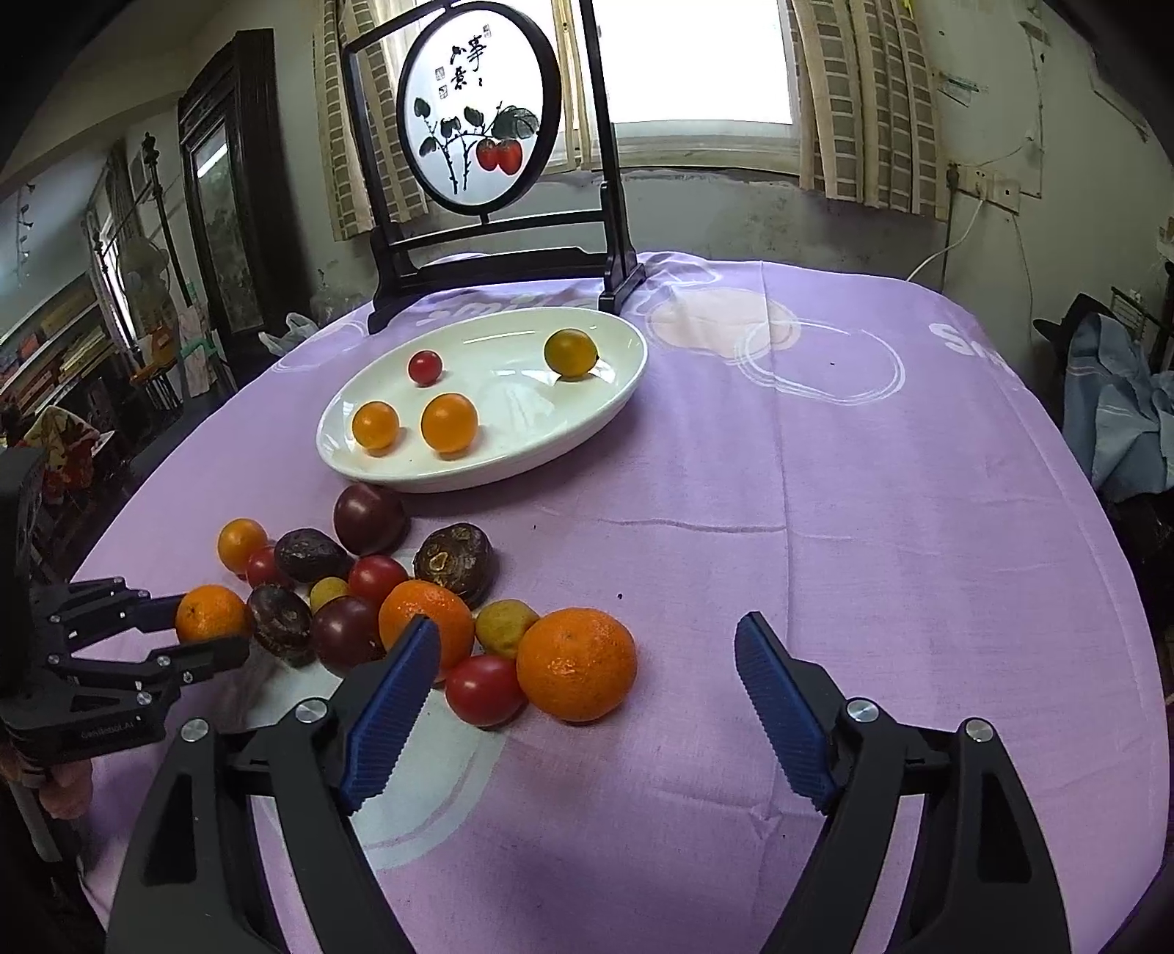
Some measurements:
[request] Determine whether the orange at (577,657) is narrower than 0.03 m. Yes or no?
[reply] no
